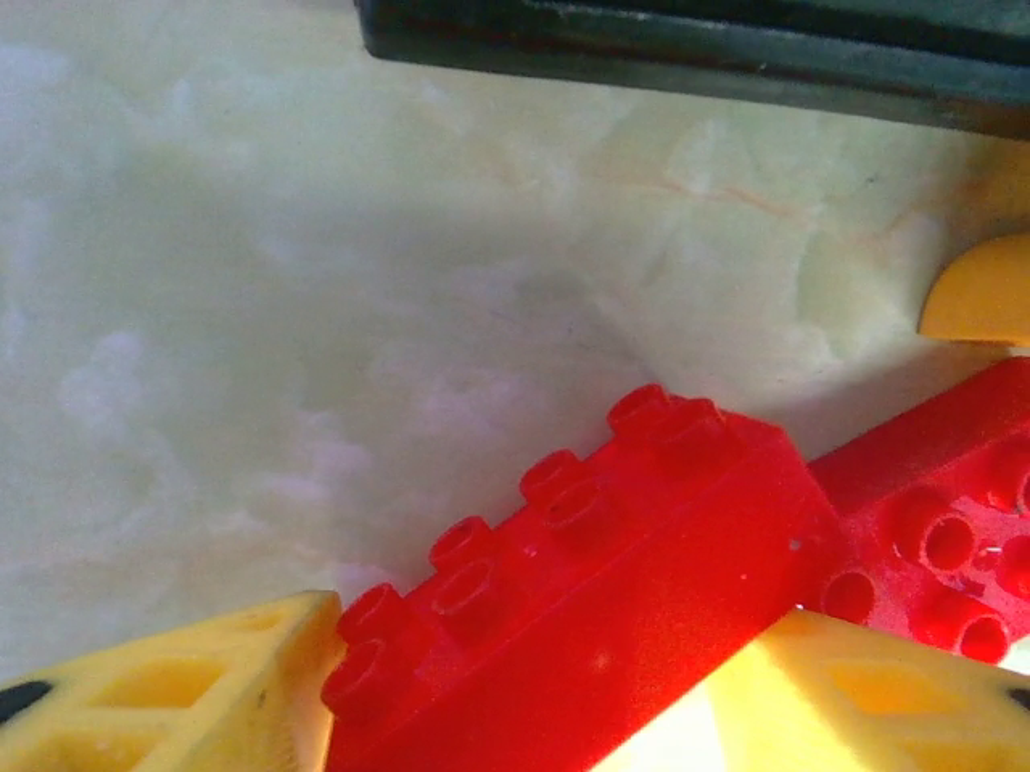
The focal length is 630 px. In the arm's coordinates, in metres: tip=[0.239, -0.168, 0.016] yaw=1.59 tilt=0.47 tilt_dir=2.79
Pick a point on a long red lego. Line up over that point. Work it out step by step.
Long red lego: at (564, 623)
Spot straight below the gripper: (522, 583)
Error right in the picture ≈ 0.001 m
Error up in the picture ≈ 0.004 m
Picture right, in the arm's axes = (cos(yaw), sin(yaw)) = (cos(1.59), sin(1.59)) = (-0.019, 1.000)
Picture up, in the arm's axes = (-sin(yaw), cos(yaw)) = (-1.000, -0.019)
Move = error right × picture right + error up × picture up = 0.001 × (-0.019, 1.000) + 0.004 × (-1.000, -0.019) = (-0.004, 0.001) m
Target = tip + move = (0.239, -0.168) + (-0.004, 0.001) = (0.235, -0.167) m
Length of the move = √((-0.004)² + 0.001²) = 0.004 m
Already lined up (within 0.02 m)? 0.004 < 0.02, so yes
